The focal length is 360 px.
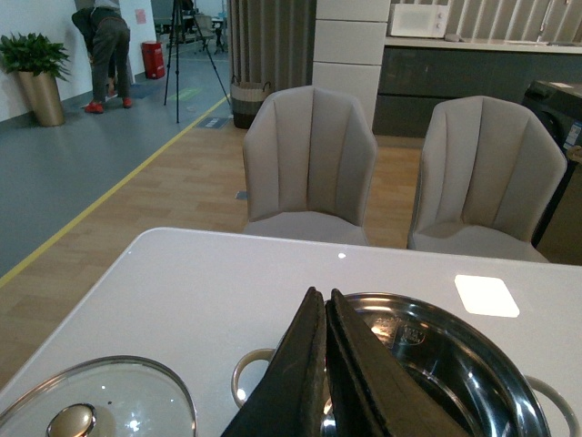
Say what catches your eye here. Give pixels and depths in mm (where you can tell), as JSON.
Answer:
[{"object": "pot", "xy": [473, 365], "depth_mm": 378}, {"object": "glass lid", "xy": [95, 411]}]

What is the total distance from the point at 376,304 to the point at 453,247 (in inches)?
39.95

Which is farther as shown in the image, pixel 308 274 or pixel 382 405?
pixel 308 274

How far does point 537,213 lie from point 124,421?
1.404 metres

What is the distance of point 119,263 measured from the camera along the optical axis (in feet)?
2.300

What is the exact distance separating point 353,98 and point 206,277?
0.920 metres

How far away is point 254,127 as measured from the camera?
1296 mm

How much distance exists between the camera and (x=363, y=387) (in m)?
0.066

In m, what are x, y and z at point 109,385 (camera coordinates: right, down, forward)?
(-0.236, 0.212, 0.471)

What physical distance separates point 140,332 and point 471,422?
459 mm

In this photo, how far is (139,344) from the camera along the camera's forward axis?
53.7 cm

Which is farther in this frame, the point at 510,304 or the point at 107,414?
the point at 510,304

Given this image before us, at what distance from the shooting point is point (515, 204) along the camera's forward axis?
4.339 feet

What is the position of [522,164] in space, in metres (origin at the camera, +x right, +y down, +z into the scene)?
(0.822, -0.209, 1.272)

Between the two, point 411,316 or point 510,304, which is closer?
point 411,316

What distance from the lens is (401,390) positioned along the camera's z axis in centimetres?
6.5

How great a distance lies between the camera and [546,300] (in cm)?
64.7

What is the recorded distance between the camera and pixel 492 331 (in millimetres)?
584
